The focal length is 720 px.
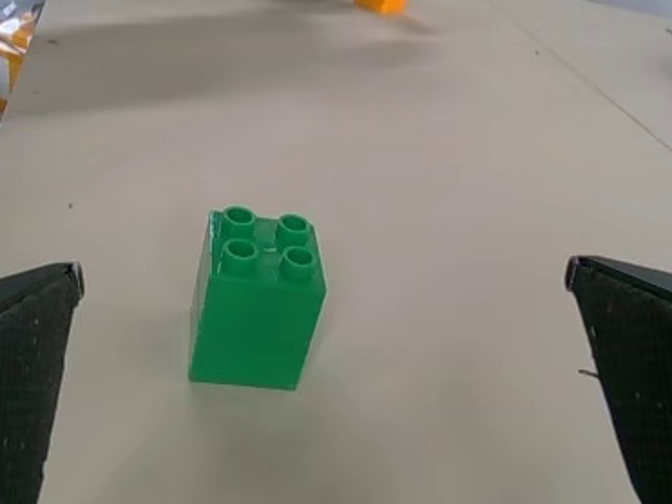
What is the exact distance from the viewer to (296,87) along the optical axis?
40.6cm

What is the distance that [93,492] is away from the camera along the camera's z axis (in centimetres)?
17.2

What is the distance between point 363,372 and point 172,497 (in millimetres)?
77

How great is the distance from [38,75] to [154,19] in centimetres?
12.0

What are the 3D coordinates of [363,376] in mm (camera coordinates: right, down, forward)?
(8, 39, 230)

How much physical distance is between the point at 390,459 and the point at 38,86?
0.244 metres

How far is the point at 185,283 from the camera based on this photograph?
0.799 feet

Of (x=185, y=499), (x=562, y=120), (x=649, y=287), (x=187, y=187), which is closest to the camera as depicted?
(x=649, y=287)

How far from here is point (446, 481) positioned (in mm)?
203

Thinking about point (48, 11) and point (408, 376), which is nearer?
point (408, 376)

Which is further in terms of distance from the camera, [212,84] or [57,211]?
[212,84]

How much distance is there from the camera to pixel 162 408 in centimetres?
19.9

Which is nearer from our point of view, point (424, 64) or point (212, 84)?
point (212, 84)

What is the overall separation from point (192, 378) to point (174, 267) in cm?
5.3

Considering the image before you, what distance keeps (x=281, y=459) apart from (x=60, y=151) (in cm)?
17.2

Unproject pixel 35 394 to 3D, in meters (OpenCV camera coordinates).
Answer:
(-0.036, 0.017, 0.084)

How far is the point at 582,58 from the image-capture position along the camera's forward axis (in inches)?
24.25

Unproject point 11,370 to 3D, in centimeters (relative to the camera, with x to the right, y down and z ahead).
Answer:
(-3.6, 1.3, 7.7)

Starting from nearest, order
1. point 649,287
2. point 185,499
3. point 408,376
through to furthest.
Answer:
point 649,287, point 185,499, point 408,376

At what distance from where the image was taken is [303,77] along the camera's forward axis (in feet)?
1.382

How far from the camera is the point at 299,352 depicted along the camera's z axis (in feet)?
0.681

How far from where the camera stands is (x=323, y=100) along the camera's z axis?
0.401 meters

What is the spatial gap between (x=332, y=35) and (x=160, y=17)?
0.124m
